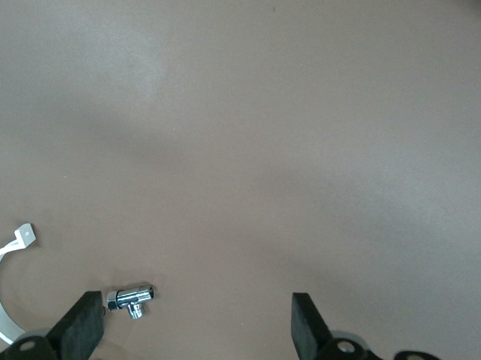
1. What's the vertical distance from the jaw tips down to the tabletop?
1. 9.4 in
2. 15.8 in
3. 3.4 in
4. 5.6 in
1
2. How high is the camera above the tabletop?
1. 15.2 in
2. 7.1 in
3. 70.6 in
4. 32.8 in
1
